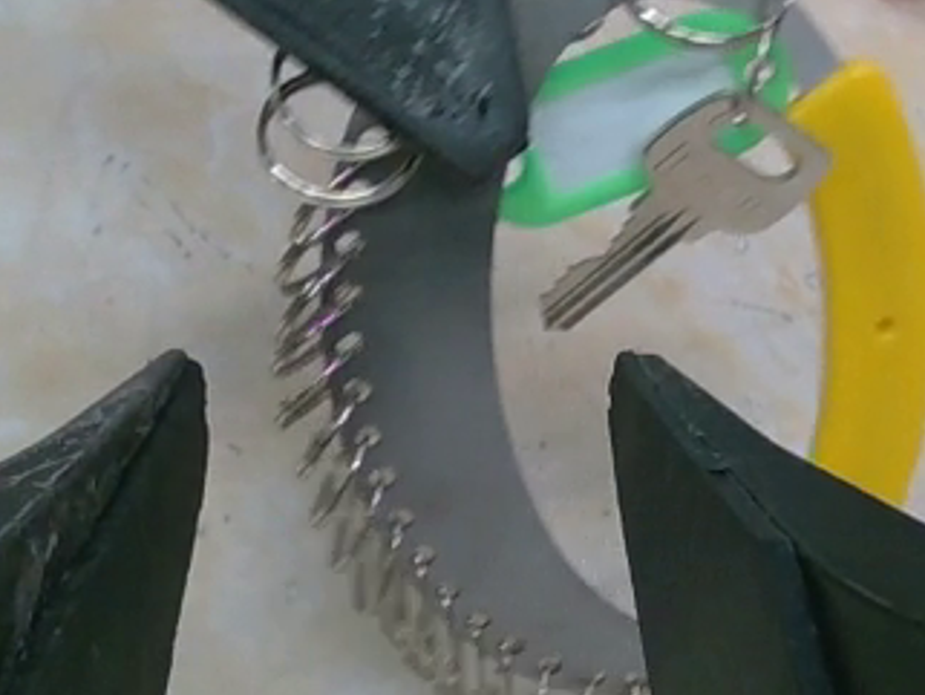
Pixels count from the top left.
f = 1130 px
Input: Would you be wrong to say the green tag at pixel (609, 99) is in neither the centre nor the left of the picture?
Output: no
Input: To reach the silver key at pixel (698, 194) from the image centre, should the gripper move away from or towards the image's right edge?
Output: towards
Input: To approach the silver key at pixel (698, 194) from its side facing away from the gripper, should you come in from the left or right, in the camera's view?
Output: right
